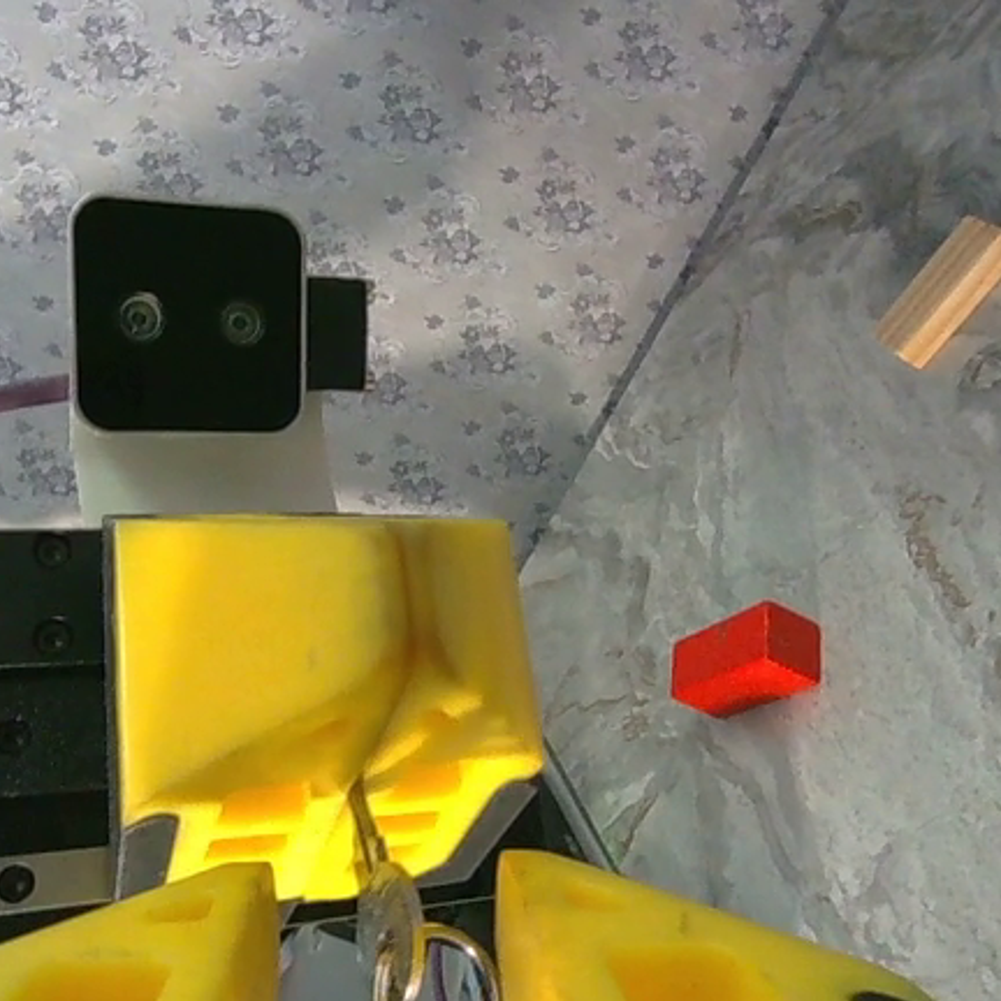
Operator: Looking at the red block, how wide is it?
A. 1 cm
B. 8 cm
C. 2 cm
D. 4 cm
Robot: D
Operator: How long is the red block, measured along its longest visible side?
A. 7 cm
B. 1 cm
C. 3 cm
D. 14 cm
Robot: A
